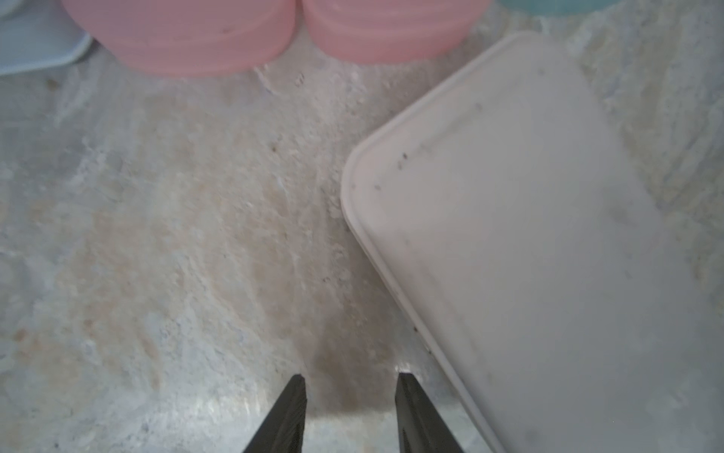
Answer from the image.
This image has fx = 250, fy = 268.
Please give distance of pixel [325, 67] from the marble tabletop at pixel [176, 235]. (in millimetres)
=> approx 90 mm
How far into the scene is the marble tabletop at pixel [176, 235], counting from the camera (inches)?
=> Close to 4.1 in.
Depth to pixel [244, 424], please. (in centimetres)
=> About 10.8 cm from the camera.
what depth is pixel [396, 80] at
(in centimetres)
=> Close to 10.9 cm.
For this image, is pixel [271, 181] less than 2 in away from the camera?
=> no
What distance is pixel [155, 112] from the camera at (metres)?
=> The camera is 0.103 m from pixel [155, 112].
